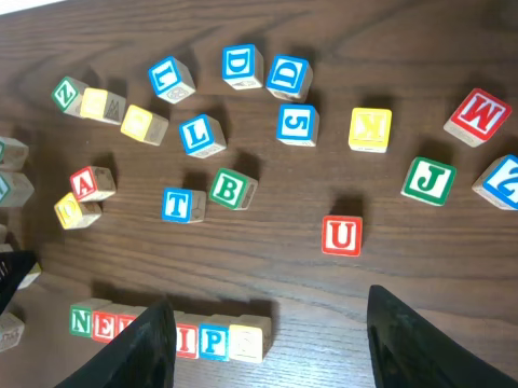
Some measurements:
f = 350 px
Operator: Is the breadth of the red-framed cube at (341, 233) smaller than 4.9cm? True or false?
Robot: True
Operator: open gripper how much for the yellow-edged block at (77, 215) (centimeters)? Use a full sentence.
Robot: The yellow-edged block at (77, 215) has a width of 3.7cm.
Operator: Give the depth of the yellow block at (369, 127) relative to the camera. Measure in centimeters. Use a full sentence.
Robot: The yellow block at (369, 127) lies at roughly 27.6cm from the camera.
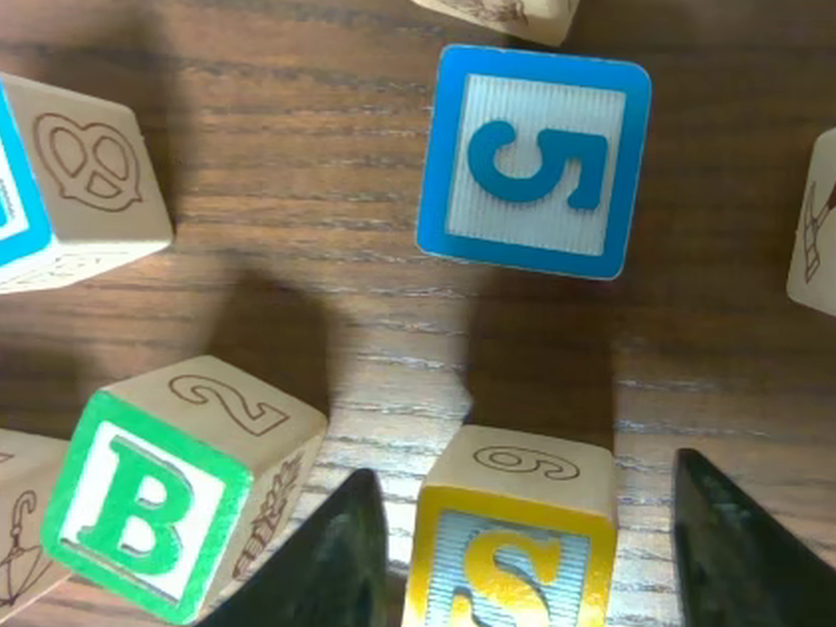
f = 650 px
Operator: Is the breadth of the blue block at (541, 116) smaller than 6cm? True or false?
Robot: True
Operator: Give the depth of the blue block at (541, 116) relative to the camera. Measure in centimeters. Use a full sentence.
Robot: The blue block at (541, 116) lies at roughly 9.0cm from the camera.
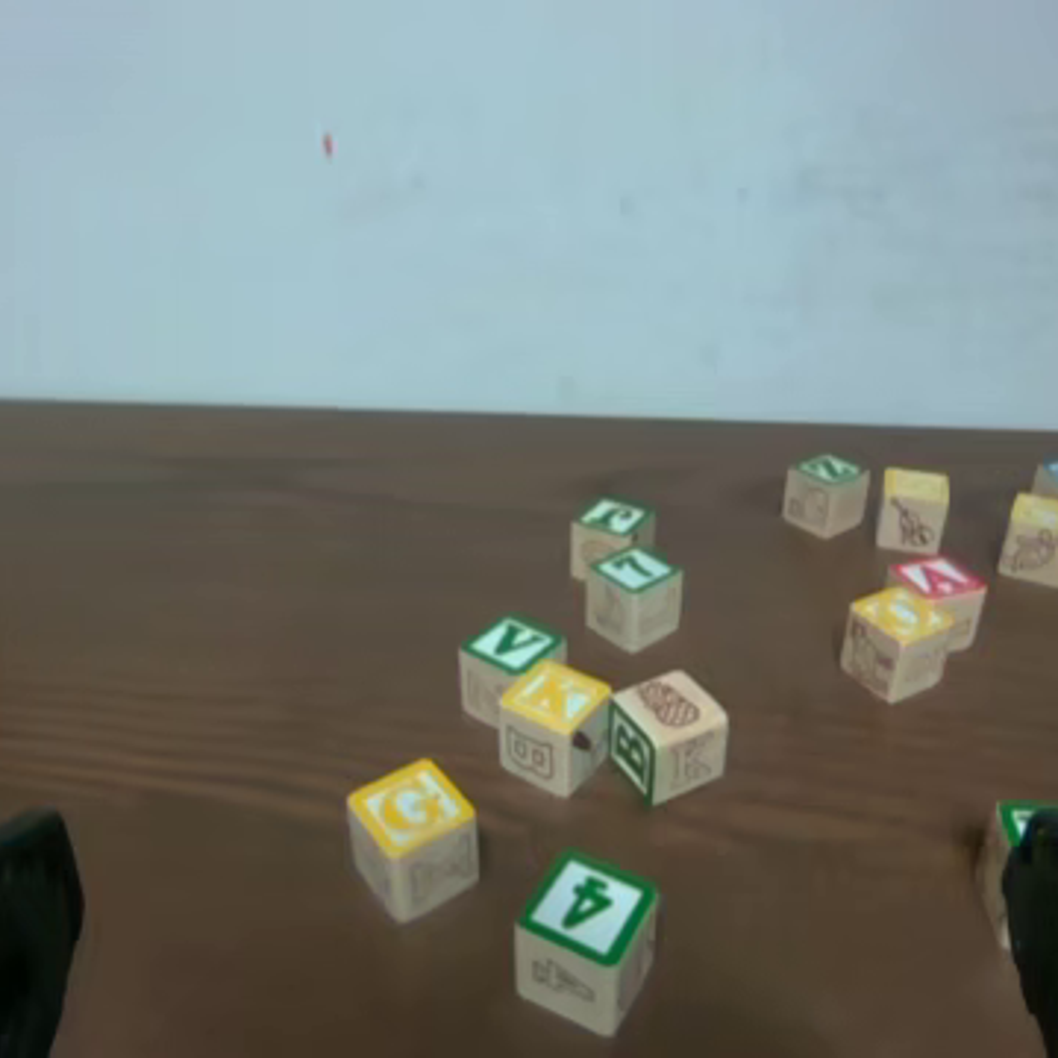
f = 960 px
Operator: Give the depth of the yellow block at (412, 806) relative to the camera. Measure in centimeters. Use a full sentence.
Robot: The yellow block at (412, 806) lies at roughly 28.9cm from the camera.
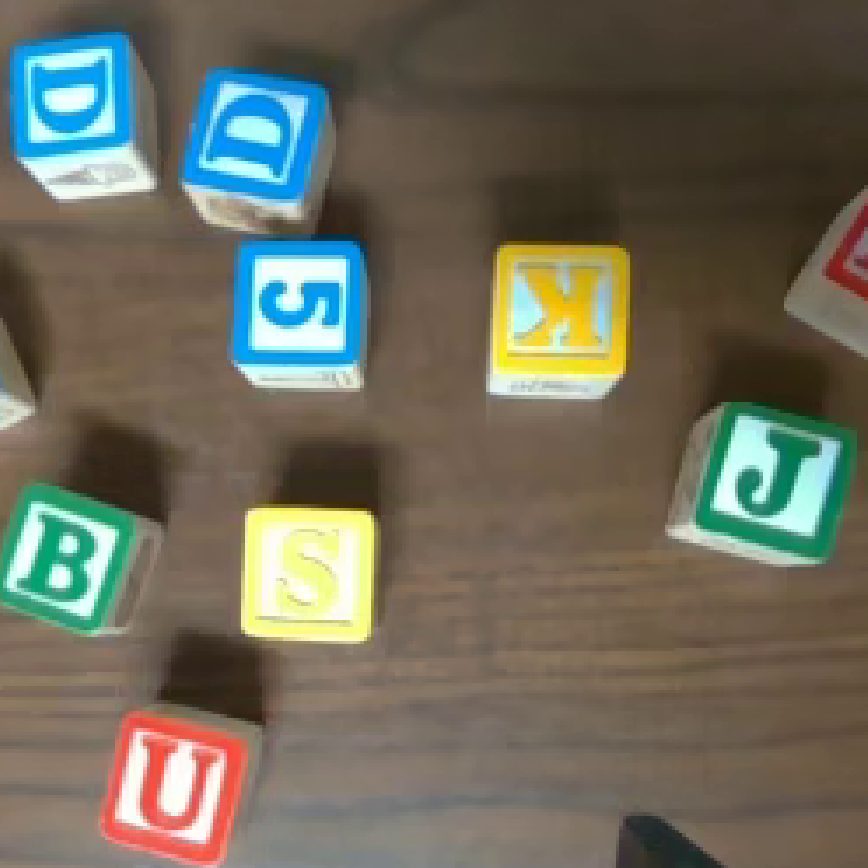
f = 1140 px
Operator: Give the depth of the yellow block at (309, 544) relative to the camera. Measure in centimeters. Use a full sentence.
Robot: The yellow block at (309, 544) lies at roughly 26.4cm from the camera.
